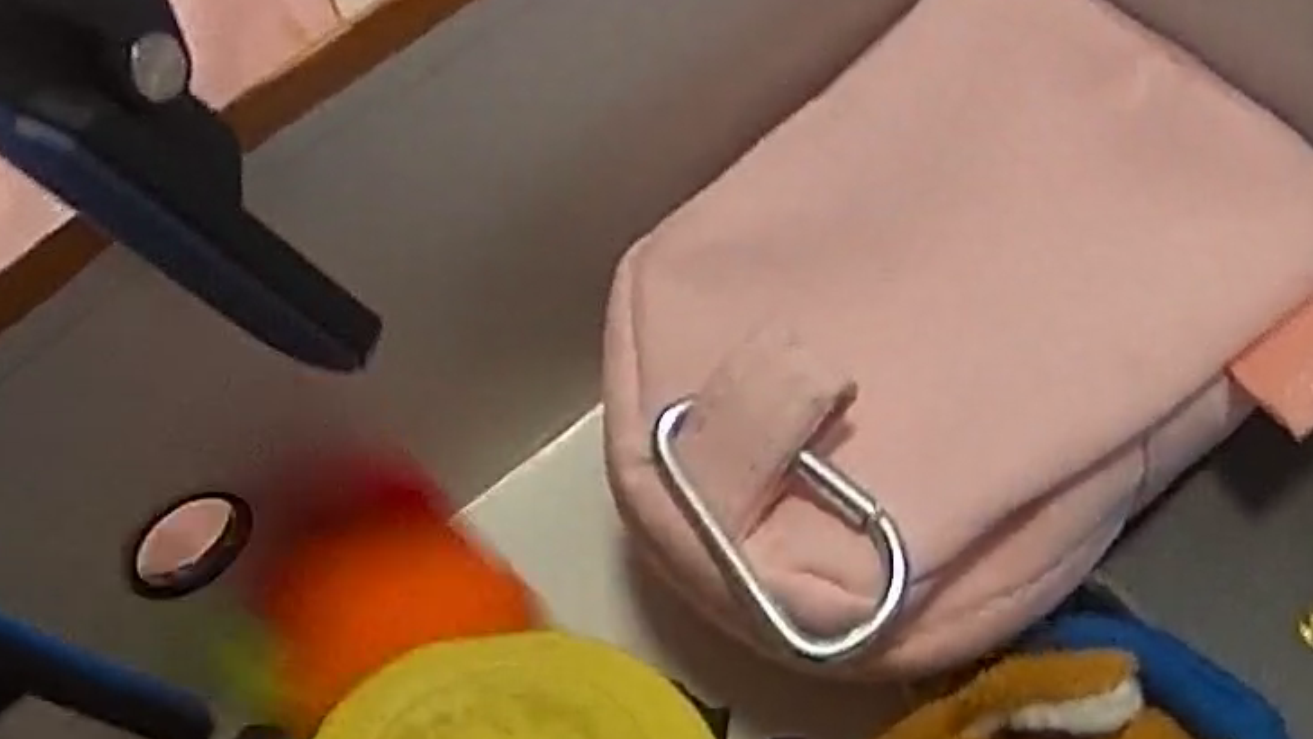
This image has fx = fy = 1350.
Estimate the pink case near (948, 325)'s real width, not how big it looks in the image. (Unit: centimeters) About 8.0 cm across.
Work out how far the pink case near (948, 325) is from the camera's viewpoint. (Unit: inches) Roughly 7.4 in from the viewpoint.
